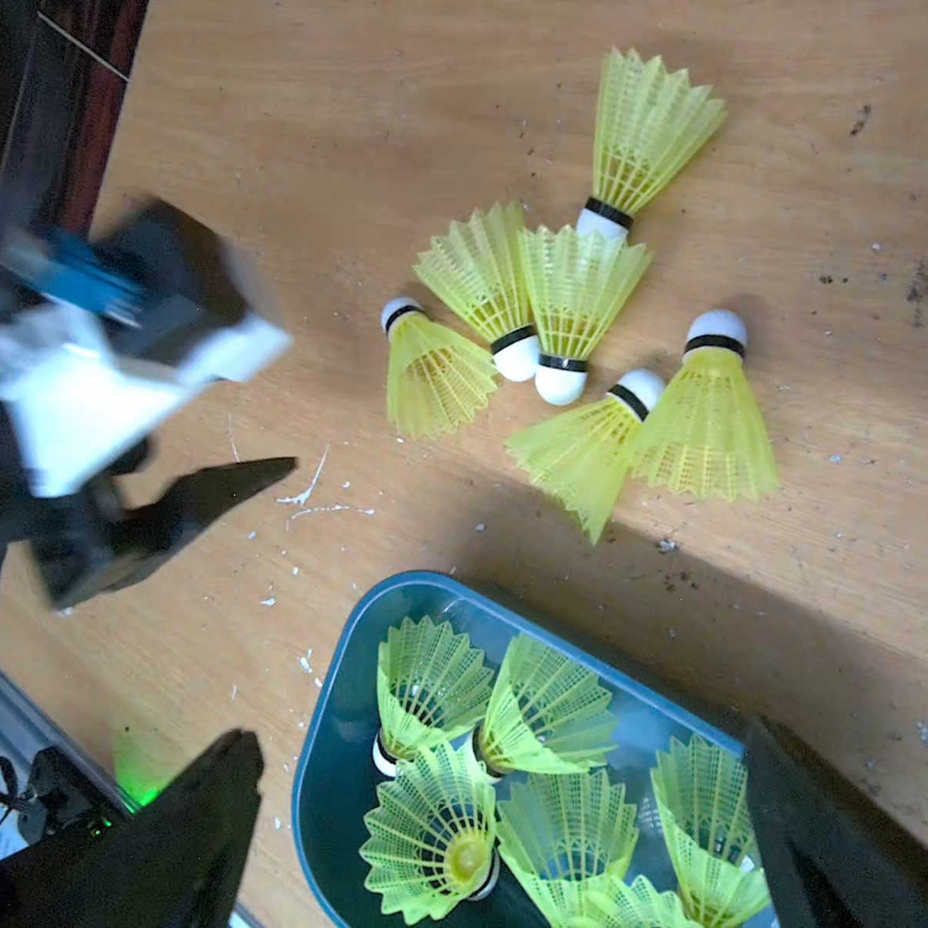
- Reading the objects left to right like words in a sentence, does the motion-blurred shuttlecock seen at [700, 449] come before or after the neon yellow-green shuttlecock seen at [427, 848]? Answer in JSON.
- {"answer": "after"}
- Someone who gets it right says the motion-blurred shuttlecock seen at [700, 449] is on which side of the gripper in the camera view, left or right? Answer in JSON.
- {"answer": "right"}
